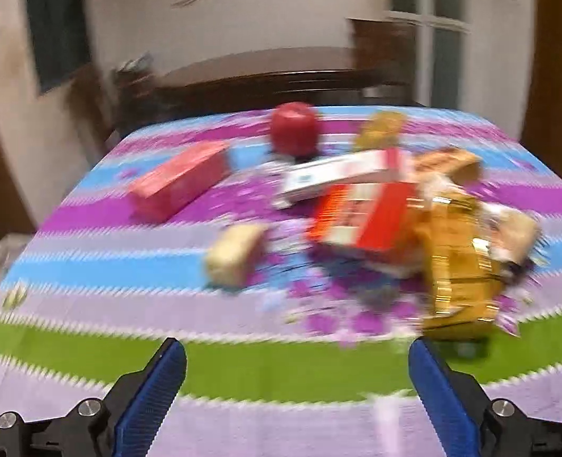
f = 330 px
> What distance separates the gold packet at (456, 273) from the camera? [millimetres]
179 mm
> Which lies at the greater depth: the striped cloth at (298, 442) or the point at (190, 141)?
The point at (190, 141)
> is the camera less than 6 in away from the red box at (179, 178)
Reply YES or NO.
NO
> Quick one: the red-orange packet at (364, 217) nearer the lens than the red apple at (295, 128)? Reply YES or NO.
YES
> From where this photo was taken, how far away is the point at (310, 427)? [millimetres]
152 mm
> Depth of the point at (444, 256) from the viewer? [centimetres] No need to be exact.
19 cm
